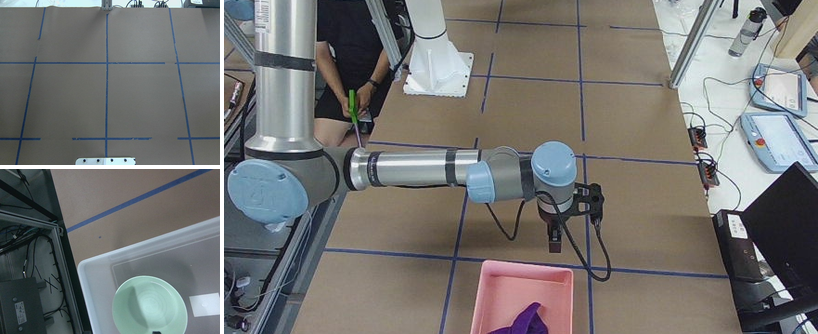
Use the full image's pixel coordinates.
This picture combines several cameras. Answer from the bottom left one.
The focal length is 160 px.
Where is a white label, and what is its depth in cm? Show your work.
Pixel: (204, 304)
Edge pixels: (204, 294), (207, 315)
Size in the image = √((207 - 204)² + (315 - 294)²) = 21 px
Physical size ≈ 3.5 cm
Distance from the camera = focal length · physical size / size in the image = 160 · 3.5 / 21 = 26.7 cm
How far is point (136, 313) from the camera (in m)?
0.309
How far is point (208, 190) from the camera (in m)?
0.269
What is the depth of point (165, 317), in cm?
28.8
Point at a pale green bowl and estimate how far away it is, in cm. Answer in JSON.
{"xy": [149, 307], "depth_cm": 30.1}
